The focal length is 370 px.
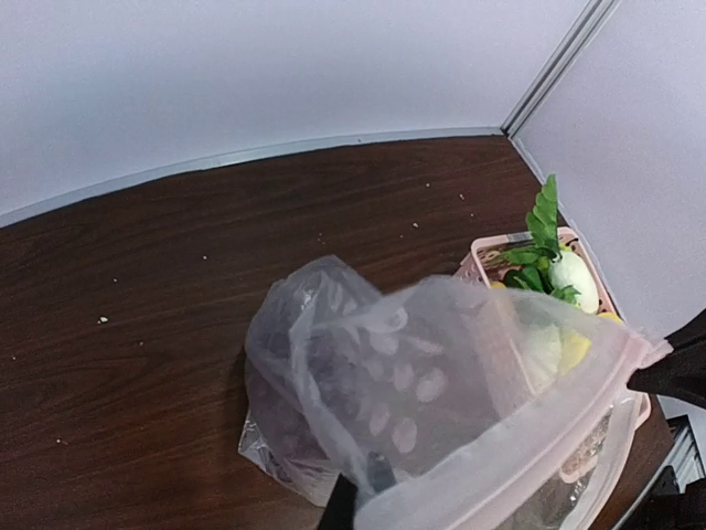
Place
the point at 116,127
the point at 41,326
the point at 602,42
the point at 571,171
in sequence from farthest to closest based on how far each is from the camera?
1. the point at 571,171
2. the point at 602,42
3. the point at 116,127
4. the point at 41,326

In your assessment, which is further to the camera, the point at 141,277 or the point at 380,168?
the point at 380,168

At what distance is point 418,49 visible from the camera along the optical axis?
1.520 feet

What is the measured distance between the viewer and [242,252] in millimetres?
418

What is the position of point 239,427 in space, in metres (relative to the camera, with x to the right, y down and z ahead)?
(-0.121, 0.149, 0.332)

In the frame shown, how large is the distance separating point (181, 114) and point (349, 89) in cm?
23.5

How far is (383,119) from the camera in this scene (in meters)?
0.576

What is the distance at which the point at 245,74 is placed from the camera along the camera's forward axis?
39.3 centimetres

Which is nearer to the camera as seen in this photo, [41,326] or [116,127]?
[41,326]

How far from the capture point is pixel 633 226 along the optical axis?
550mm

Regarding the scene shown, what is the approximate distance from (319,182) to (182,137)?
7.82 inches

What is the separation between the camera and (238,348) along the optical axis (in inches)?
14.48

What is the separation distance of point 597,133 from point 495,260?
0.371m

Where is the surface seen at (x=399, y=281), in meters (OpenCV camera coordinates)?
(0.046, 0.006, 0.459)

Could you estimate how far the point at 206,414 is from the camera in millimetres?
329

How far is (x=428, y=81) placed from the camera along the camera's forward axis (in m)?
0.530

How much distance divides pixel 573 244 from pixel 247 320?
451 millimetres

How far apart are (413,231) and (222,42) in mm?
343

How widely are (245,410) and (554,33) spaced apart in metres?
0.755

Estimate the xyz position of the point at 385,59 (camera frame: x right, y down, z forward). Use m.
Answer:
(0.032, -0.304, 0.460)

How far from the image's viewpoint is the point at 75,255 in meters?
0.353

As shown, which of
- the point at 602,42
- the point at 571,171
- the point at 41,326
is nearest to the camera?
the point at 41,326

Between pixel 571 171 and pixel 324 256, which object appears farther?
pixel 571 171
